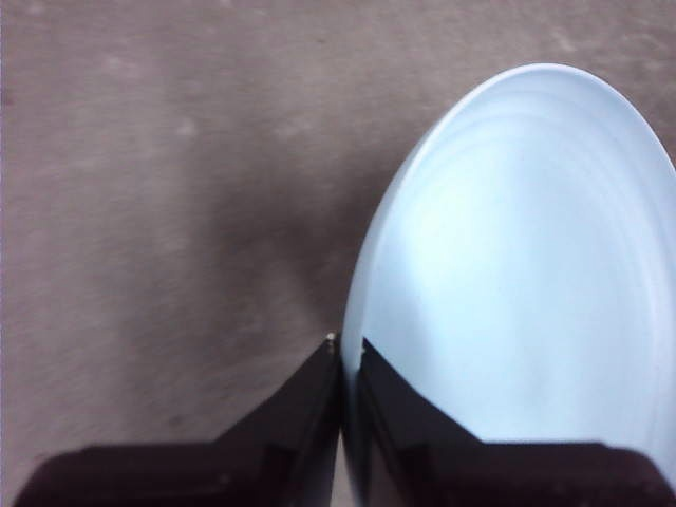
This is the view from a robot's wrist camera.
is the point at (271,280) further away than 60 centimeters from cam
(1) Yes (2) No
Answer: 2
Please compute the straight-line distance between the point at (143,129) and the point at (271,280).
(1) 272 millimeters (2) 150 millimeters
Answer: 2
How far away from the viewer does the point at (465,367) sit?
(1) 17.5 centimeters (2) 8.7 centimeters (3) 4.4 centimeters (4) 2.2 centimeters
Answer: 1
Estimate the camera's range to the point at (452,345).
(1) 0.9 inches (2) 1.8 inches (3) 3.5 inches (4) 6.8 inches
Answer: 4
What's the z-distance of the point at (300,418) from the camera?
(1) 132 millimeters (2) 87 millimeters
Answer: 2
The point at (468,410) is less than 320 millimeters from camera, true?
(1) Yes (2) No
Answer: 1
